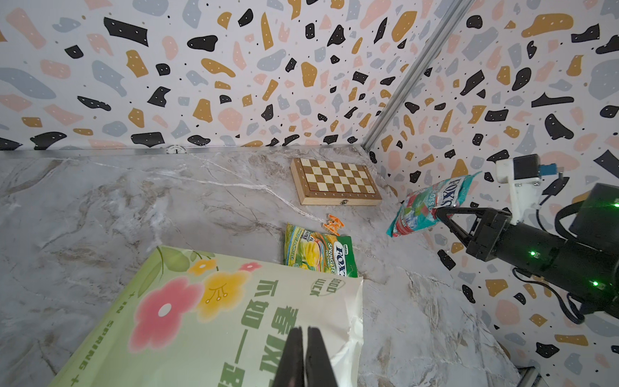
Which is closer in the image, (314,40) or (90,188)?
(90,188)

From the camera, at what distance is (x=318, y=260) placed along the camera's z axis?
0.453 meters

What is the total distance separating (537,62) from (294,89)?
52.5 centimetres

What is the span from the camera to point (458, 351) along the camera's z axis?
49.3 centimetres

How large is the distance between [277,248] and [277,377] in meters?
0.414

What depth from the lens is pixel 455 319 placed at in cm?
54.0

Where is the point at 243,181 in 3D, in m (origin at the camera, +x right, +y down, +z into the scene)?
(-0.151, -0.023, 0.545)

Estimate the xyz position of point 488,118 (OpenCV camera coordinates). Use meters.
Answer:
(0.440, -0.171, 0.598)

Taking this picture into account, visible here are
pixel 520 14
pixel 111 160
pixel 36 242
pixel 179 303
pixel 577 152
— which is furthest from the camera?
pixel 520 14

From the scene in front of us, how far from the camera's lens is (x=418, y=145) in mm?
741

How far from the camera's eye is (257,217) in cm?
49.9

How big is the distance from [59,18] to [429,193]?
0.624 metres

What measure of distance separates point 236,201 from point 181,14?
305 mm

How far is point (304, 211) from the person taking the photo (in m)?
0.558

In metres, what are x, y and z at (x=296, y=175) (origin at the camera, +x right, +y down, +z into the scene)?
(-0.032, -0.040, 0.594)

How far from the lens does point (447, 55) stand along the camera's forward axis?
2.149ft

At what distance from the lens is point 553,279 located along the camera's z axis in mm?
290

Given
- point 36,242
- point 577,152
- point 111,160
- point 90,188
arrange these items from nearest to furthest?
1. point 36,242
2. point 90,188
3. point 111,160
4. point 577,152

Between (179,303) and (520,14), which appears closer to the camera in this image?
(179,303)

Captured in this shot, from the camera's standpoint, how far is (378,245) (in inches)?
23.00

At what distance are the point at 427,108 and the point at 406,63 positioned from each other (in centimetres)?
13.2

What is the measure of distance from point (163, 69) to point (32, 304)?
1.238ft

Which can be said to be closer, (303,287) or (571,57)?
(303,287)
